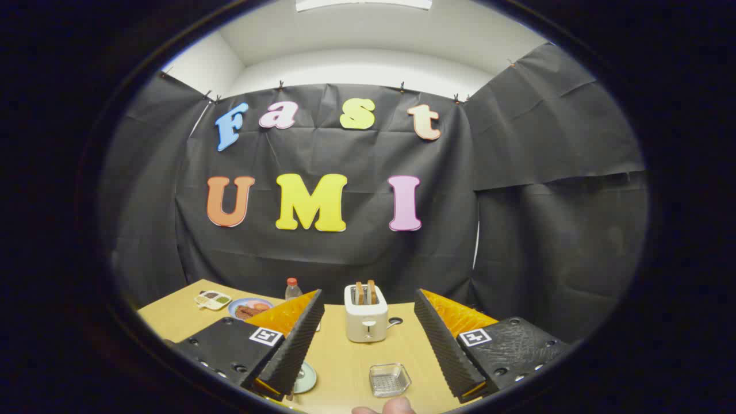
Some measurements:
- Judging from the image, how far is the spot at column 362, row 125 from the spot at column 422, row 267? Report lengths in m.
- 0.926 meters
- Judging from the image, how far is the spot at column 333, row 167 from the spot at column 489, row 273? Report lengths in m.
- 1.006 meters
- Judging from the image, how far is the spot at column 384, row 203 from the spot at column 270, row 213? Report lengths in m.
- 0.568 meters
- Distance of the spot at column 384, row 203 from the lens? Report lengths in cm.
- 90.0 centimeters
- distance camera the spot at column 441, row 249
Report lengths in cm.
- 90.9 centimeters
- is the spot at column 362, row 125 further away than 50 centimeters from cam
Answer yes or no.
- yes
